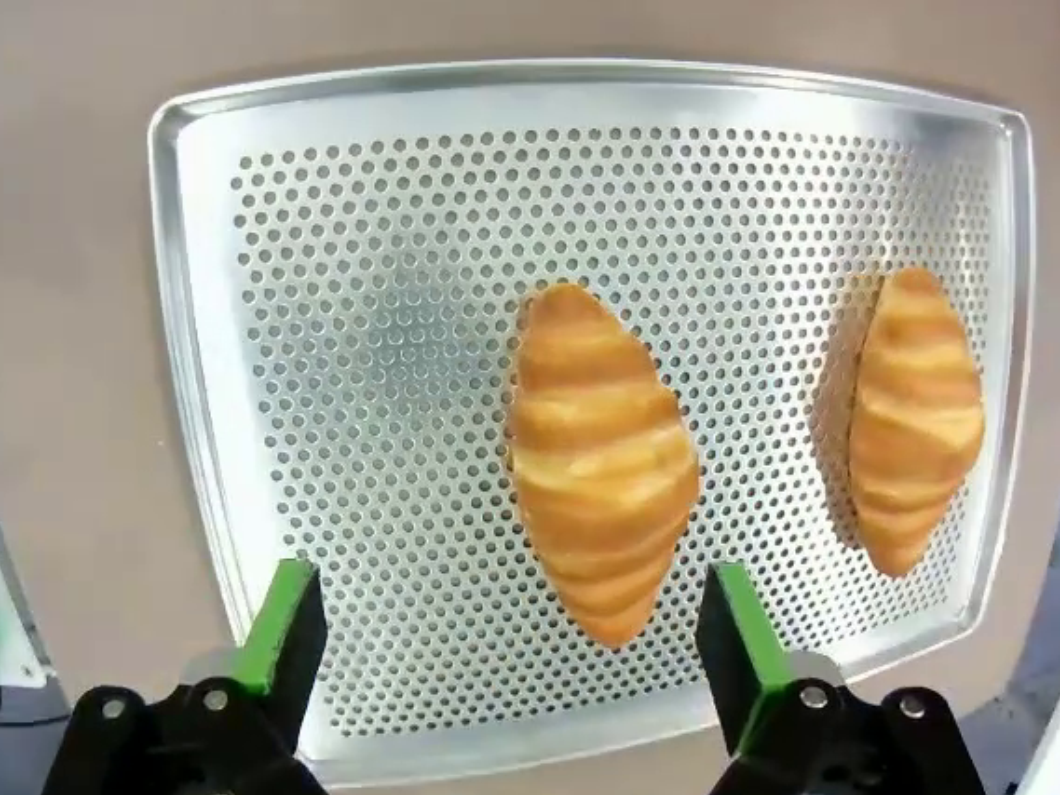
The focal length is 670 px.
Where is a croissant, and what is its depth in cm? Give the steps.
Position in the image: (604, 457)
Opposite edges: (517, 492), (685, 429)
Apparent size = sqrt((685 - 517)^2 + (492 - 429)^2) = 179 px
Real size: about 6.3 cm
Depth = focal length * real size / apparent size = 670 * 6.3 / 179 = 23.6 cm
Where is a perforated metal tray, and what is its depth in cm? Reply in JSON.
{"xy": [358, 224], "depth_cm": 23.6}
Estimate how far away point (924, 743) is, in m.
0.072
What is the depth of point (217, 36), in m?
0.210
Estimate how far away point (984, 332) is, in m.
0.289
